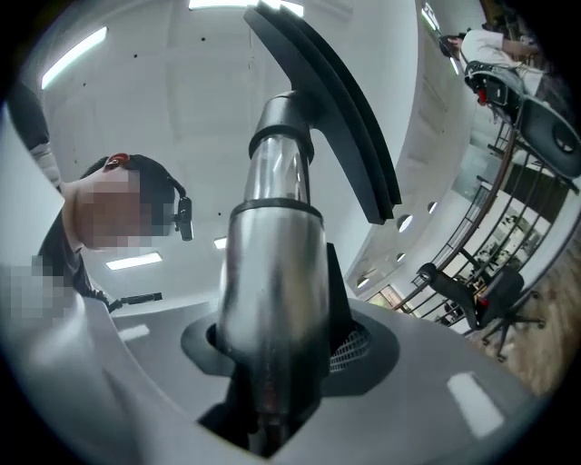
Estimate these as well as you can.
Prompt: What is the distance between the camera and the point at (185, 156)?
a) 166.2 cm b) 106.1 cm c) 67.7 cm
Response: a

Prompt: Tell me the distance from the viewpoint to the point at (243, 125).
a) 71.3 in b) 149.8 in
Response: a

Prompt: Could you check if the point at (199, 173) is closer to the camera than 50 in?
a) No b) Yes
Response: a

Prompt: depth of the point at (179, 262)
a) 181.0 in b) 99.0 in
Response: b

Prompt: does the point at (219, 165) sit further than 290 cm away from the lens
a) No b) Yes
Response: a

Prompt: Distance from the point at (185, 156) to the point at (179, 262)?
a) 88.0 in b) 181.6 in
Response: a

